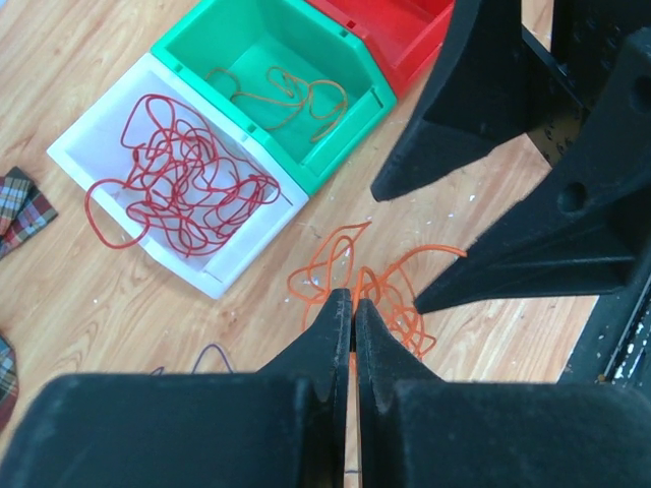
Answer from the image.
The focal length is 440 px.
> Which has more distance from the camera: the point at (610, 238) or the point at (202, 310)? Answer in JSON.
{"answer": "point at (202, 310)"}
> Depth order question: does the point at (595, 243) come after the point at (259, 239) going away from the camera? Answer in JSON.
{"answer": false}
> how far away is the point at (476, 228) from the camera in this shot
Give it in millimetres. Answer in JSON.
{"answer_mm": 394}
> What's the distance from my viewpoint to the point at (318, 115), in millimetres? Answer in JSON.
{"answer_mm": 438}
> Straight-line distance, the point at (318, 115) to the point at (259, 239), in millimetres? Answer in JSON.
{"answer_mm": 144}
